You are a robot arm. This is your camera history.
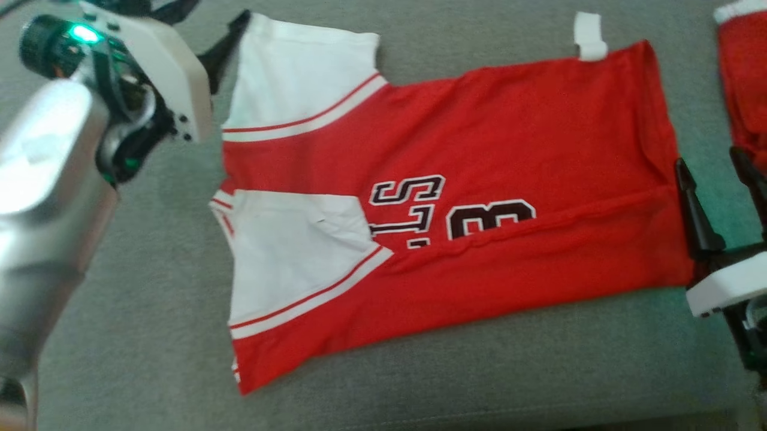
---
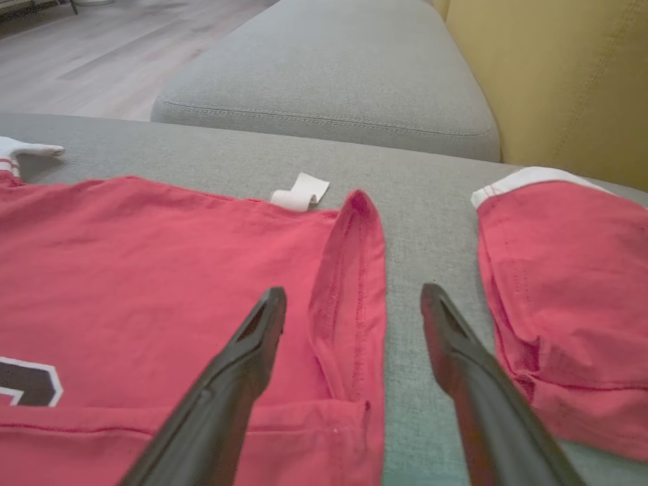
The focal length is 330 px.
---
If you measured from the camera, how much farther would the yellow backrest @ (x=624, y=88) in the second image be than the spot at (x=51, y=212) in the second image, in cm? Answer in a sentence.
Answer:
Compared with the spot at (x=51, y=212) in the second image, the yellow backrest @ (x=624, y=88) in the second image is farther from the lens by 13.4 cm.
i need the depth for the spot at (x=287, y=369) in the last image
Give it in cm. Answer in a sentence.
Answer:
From the lens, the spot at (x=287, y=369) in the last image is about 15.1 cm away.
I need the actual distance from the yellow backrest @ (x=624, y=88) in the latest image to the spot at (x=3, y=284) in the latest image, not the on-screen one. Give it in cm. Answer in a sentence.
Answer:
From the yellow backrest @ (x=624, y=88) in the latest image to the spot at (x=3, y=284) in the latest image it is 57.9 cm.
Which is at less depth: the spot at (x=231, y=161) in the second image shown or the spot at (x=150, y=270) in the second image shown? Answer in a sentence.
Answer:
Of the spot at (x=231, y=161) in the second image shown and the spot at (x=150, y=270) in the second image shown, the lower depth value goes to the spot at (x=150, y=270) in the second image shown.
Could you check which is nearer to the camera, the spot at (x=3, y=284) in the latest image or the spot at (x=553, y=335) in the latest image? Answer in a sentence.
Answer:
Out of the spot at (x=3, y=284) in the latest image and the spot at (x=553, y=335) in the latest image, closest to the camera is the spot at (x=553, y=335) in the latest image.
